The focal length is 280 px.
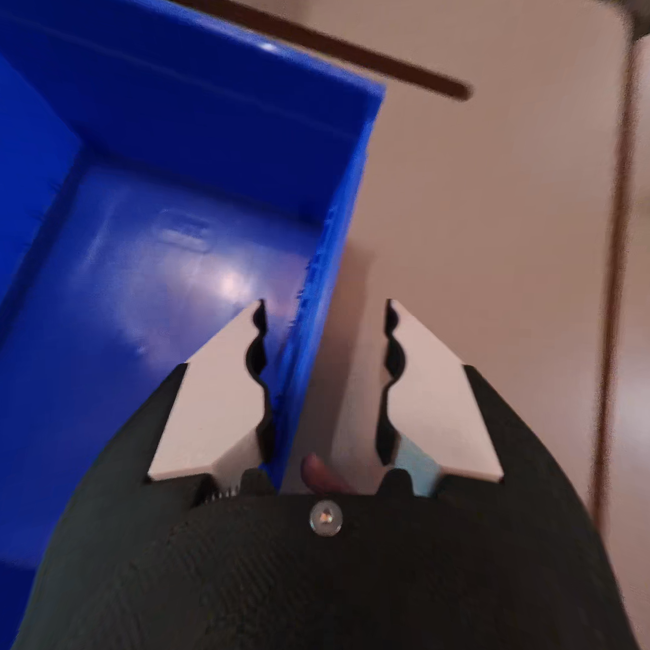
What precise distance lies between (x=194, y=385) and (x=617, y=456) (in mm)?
330

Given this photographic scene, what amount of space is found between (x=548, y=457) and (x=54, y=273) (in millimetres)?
274

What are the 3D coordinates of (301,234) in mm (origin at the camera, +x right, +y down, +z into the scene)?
(-18, -70, 213)

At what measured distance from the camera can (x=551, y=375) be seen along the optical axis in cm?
22.9

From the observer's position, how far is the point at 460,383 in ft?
0.27

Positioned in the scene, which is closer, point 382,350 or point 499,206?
point 382,350

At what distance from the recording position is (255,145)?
0.531ft

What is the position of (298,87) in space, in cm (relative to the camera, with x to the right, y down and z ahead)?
(-1.2, -10.8, 12.5)

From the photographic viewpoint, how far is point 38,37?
0.13 m

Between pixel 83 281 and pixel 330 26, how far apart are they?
29.6cm

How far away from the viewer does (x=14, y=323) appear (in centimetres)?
18.1

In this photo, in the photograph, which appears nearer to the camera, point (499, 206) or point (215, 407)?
point (215, 407)

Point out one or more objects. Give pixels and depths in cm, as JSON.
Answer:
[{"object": "empty blue bin", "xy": [157, 252], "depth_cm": 19.9}]

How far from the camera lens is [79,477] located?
173 millimetres

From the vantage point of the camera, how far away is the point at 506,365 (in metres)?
0.23

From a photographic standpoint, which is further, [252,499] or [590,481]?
[590,481]

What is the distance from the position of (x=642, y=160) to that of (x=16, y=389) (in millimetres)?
558

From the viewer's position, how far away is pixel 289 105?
13.4 cm
